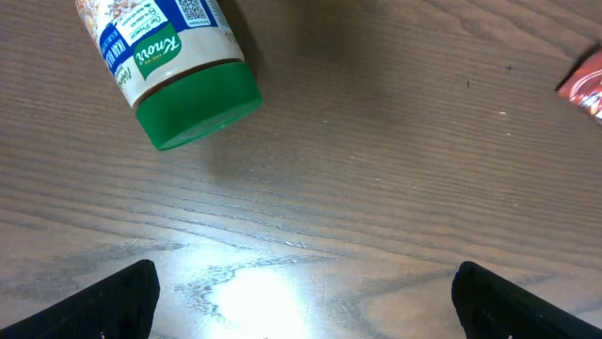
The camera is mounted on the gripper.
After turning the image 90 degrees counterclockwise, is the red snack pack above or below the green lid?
above
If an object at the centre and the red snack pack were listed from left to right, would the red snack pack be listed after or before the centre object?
after
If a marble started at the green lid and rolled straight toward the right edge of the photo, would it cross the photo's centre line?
yes
